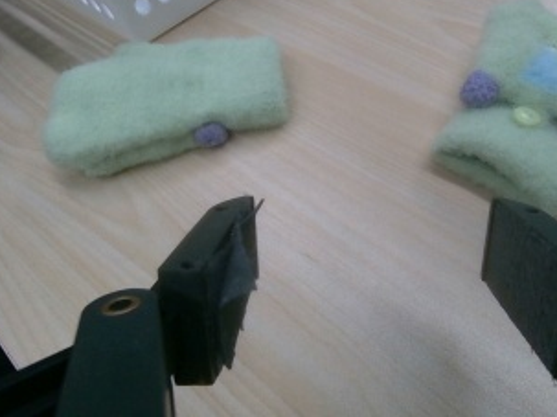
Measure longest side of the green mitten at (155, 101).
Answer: The overall length of the green mitten at (155, 101) works out to 4.4 inches.
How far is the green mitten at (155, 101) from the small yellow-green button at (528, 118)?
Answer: The 3D distance between the green mitten at (155, 101) and the small yellow-green button at (528, 118) comes to 6.3 inches.
